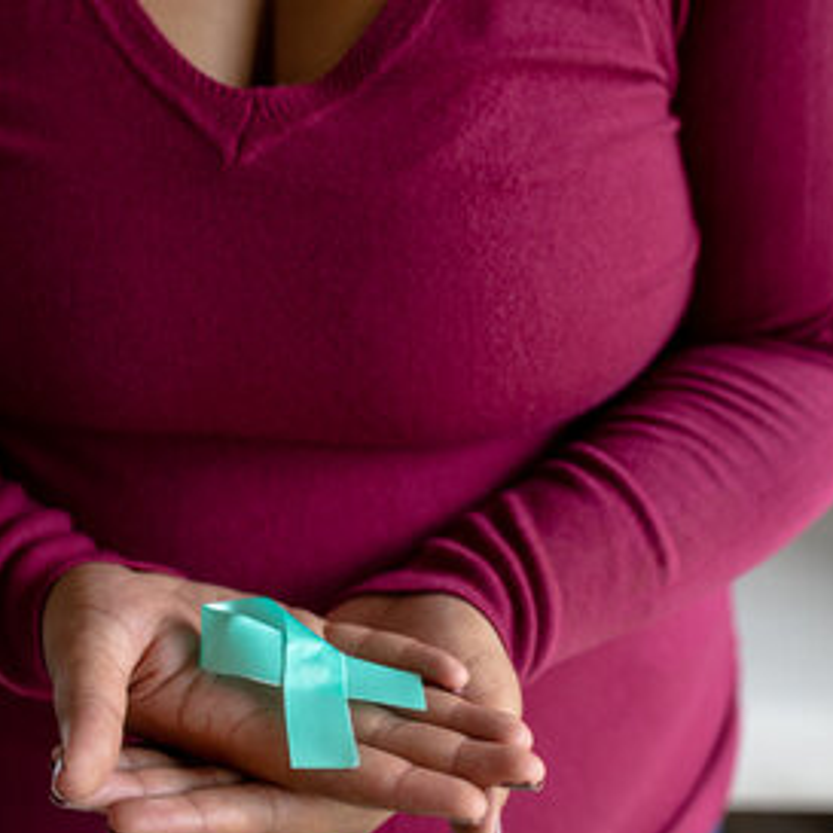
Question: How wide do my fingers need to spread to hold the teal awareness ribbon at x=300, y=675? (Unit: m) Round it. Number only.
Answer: 0.04

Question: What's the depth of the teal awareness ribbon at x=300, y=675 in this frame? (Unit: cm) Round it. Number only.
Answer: 77

